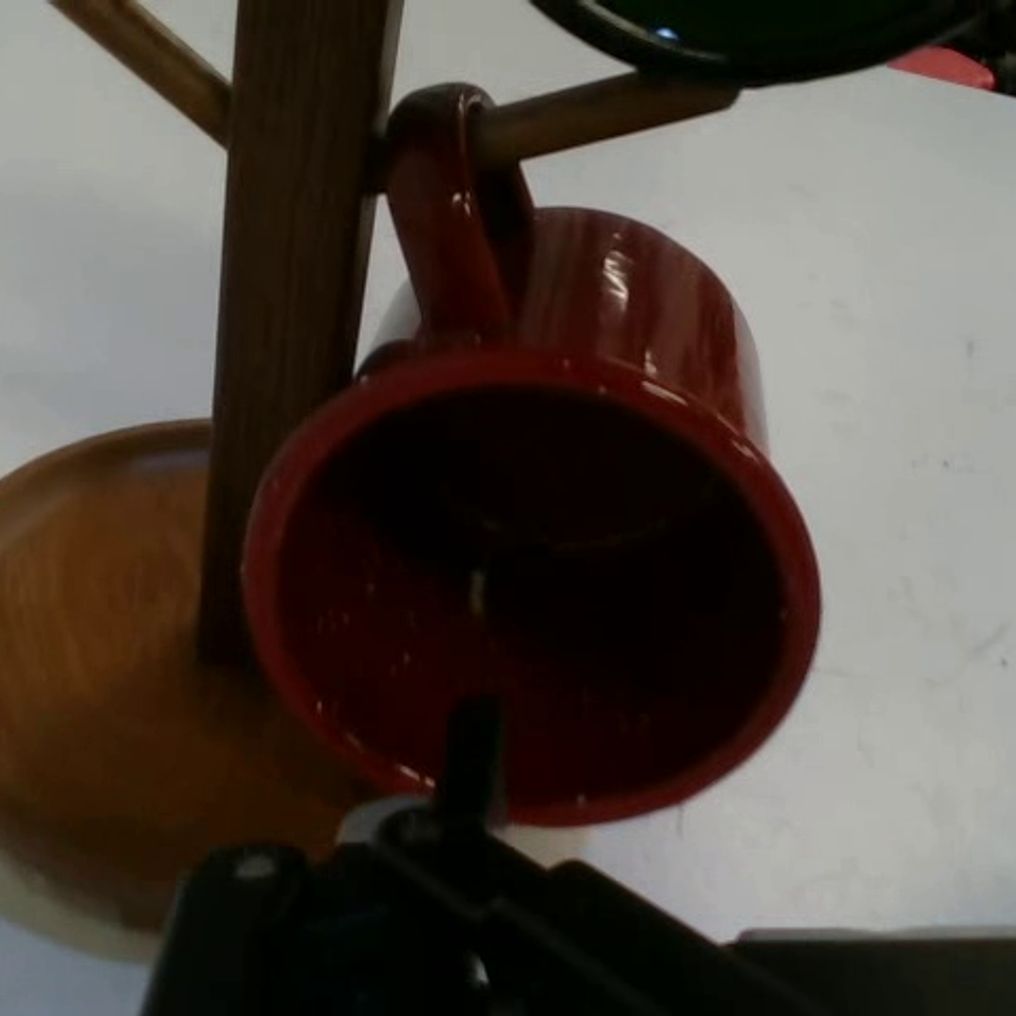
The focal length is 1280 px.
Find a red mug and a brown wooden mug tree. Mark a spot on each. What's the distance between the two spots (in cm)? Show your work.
Red mug: pixel (536, 513), depth ≈ 29.9 cm
Brown wooden mug tree: pixel (109, 735), depth ≈ 26.5 cm
Difference across the image ≈ 9.9 cm
Depth difference = 29.9 - 26.5 = 3.4 cm
Straight-line distance = √(difference across the image² + depth difference²) = √(9.9² + 3.4²) = 10.5 cm
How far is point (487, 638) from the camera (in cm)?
27.8
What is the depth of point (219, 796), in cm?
26.0
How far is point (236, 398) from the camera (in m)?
0.228
